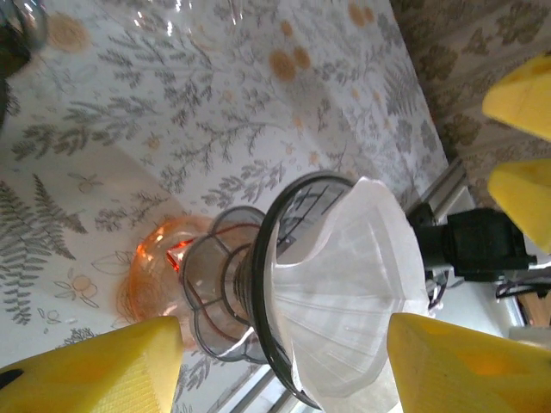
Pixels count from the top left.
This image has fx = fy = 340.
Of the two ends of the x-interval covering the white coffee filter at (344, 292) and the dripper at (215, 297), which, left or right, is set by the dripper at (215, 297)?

left

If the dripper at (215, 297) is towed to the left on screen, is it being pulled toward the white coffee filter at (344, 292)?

no

